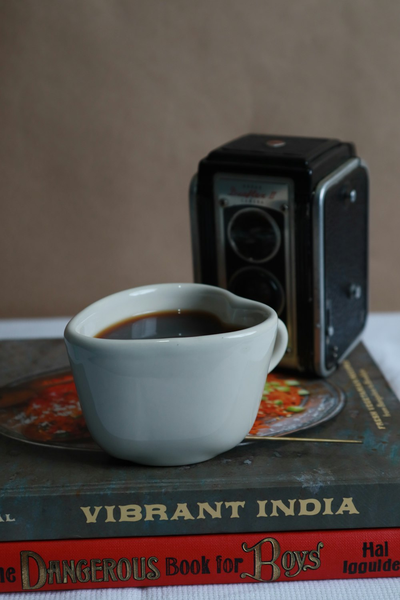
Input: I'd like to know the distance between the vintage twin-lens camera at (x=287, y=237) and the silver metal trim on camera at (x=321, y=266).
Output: Approx. 2.4 cm.
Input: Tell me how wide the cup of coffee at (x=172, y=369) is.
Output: Approx. 9.6 cm.
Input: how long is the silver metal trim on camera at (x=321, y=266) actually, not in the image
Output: Approx. 10.9 cm.
